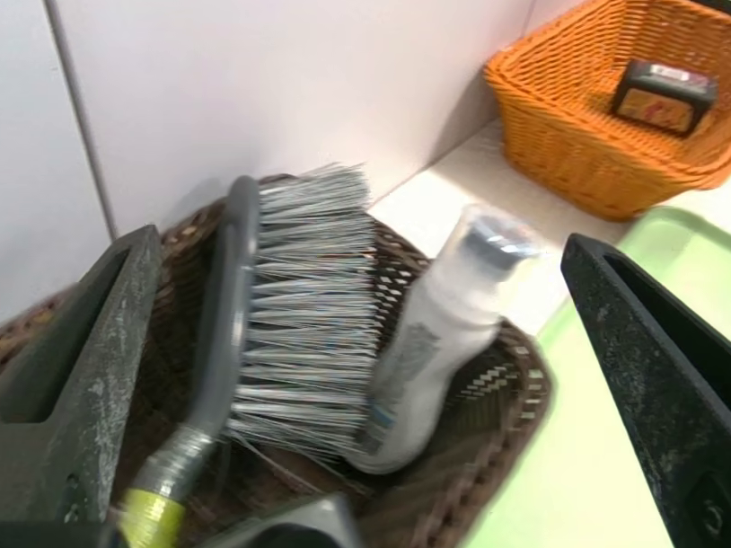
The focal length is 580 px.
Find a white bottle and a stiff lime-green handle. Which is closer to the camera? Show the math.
White bottle: pixel (454, 299), depth ≈ 25.3 cm
Stiff lime-green handle: pixel (151, 519), depth ≈ 21.0 cm
Depths: 21.0 < 25.3
Answer: stiff lime-green handle
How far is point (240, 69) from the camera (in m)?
0.282
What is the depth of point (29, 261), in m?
0.254
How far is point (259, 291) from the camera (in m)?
0.263
